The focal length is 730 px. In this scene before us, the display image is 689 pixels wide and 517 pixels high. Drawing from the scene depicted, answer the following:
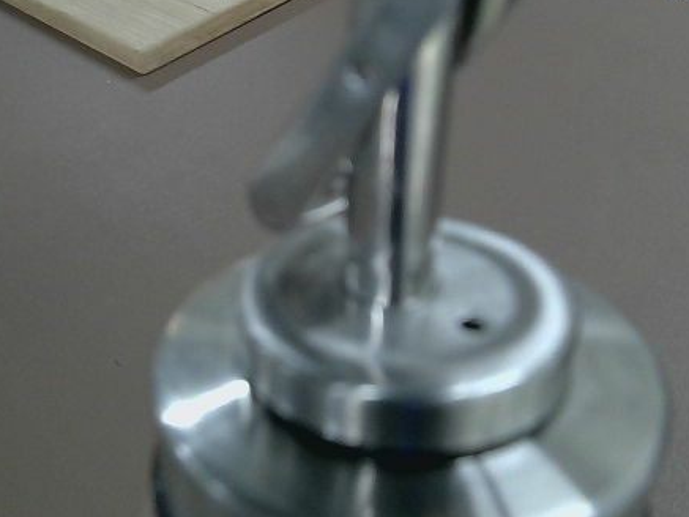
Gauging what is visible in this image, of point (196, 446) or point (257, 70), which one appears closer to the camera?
point (196, 446)

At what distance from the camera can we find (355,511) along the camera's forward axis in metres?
0.11

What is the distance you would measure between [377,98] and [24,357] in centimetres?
24.3

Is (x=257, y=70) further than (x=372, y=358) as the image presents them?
Yes

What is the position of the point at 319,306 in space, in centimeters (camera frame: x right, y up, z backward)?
(-0.4, -0.8, -12.8)

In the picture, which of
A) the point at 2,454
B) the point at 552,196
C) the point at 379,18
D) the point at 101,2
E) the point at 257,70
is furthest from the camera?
the point at 101,2

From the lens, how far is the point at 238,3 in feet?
1.61

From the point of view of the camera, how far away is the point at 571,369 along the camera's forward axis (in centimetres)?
13.0

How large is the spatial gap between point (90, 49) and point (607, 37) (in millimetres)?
337

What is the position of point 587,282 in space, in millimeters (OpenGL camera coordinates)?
(103, -10, -317)

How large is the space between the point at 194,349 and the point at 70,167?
0.942 ft

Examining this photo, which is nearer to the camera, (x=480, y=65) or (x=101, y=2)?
(x=480, y=65)

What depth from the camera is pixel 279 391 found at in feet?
0.39

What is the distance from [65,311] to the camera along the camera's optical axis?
31.5cm

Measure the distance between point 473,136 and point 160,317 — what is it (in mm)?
195

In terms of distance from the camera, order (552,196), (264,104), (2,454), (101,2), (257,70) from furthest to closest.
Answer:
(101,2) > (257,70) > (264,104) > (552,196) > (2,454)

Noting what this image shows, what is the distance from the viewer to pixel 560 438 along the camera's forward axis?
0.12 m

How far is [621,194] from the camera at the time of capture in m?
0.36

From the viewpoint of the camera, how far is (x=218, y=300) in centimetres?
15.5

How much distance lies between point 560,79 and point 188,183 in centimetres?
22.3

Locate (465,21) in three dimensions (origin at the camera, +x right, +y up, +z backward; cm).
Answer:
(1.7, 3.3, -10.2)

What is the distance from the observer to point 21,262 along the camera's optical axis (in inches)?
13.33
